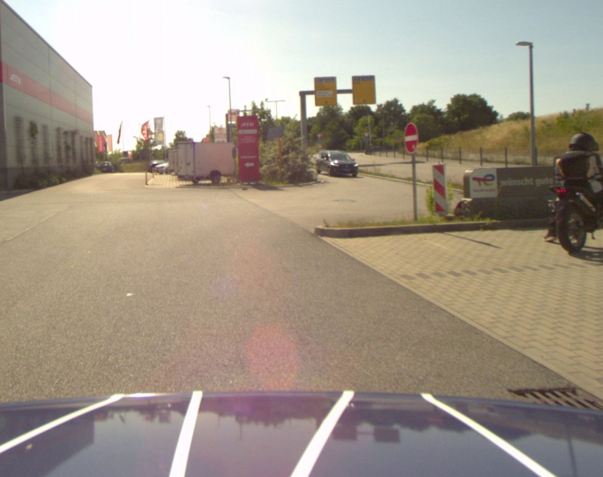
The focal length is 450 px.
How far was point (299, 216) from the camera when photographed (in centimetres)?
1248

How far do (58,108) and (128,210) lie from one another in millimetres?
18872

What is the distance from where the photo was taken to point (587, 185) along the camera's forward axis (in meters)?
7.28

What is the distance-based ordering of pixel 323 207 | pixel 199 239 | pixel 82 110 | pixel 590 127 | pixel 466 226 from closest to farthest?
1. pixel 199 239
2. pixel 466 226
3. pixel 323 207
4. pixel 82 110
5. pixel 590 127

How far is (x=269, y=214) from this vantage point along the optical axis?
41.8 feet

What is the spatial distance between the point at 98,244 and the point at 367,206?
31.2 feet

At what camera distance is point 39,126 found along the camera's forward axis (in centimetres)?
2304

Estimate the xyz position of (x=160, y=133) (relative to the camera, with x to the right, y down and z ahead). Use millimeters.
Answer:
(-20269, -14759, 59794)

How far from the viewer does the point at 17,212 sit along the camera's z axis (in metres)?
12.8

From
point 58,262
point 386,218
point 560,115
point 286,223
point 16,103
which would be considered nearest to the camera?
point 58,262

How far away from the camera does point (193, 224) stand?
10940 mm

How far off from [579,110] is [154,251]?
5130 cm

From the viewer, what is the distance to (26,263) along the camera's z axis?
680cm

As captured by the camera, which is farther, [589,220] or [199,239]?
[199,239]

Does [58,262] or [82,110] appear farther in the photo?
[82,110]

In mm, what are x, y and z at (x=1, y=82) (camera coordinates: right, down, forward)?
(-13920, -7050, 17486)

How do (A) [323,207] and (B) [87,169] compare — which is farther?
(B) [87,169]

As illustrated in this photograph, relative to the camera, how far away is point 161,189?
21.5 m

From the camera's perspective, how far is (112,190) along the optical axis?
68.0 feet

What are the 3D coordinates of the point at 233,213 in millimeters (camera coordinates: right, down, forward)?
(-2081, -702, 12877)

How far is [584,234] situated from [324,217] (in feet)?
19.6

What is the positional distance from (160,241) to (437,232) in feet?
17.0

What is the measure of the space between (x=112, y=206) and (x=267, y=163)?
499 inches
